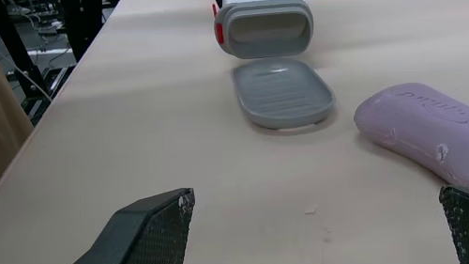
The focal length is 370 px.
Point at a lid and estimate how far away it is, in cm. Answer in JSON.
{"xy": [283, 95], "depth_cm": 25.2}
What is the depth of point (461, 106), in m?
0.168
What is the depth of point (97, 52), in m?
0.382
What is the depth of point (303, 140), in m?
0.217
